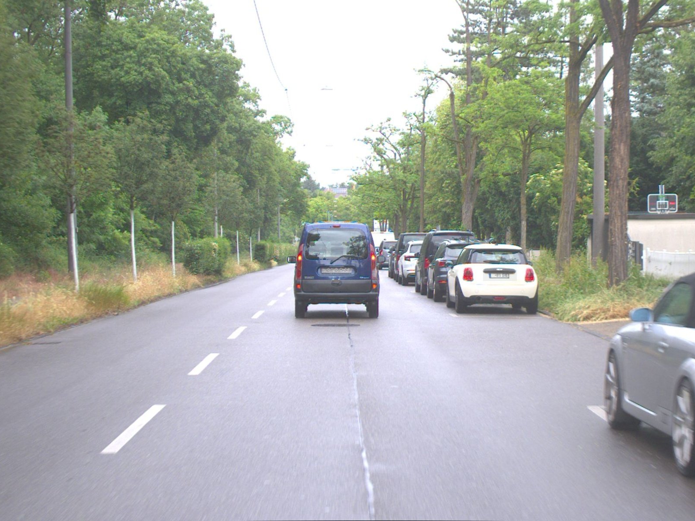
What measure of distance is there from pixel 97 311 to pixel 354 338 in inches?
355

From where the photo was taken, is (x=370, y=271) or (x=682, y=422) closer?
(x=682, y=422)

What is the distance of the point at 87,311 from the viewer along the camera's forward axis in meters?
29.1

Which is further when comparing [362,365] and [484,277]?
[484,277]

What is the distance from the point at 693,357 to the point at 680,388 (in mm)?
505

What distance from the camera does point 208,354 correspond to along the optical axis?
19.4 meters

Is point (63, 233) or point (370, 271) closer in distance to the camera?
point (370, 271)

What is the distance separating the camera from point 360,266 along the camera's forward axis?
2719 centimetres

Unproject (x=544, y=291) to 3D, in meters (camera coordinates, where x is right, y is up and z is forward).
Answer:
(4.05, -0.64, 30.56)

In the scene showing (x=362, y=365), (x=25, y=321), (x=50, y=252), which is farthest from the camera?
(x=50, y=252)

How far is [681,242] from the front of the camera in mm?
45798

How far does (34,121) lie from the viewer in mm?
23399

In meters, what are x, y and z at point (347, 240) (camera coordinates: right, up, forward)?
(0.00, 0.37, 27.36)

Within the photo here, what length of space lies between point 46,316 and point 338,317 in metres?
5.69

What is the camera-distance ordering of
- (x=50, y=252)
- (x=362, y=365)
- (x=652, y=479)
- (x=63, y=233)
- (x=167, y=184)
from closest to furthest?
(x=652, y=479), (x=362, y=365), (x=167, y=184), (x=50, y=252), (x=63, y=233)

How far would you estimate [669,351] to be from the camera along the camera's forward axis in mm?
10277

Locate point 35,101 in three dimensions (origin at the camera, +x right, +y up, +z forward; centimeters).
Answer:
(-496, 250, 2366)

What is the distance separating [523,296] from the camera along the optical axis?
30.5 metres

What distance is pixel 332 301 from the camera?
27707 millimetres

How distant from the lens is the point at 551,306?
31637 millimetres

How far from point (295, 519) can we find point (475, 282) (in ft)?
74.8

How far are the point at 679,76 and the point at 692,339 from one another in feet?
192

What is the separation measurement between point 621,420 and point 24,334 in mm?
13664
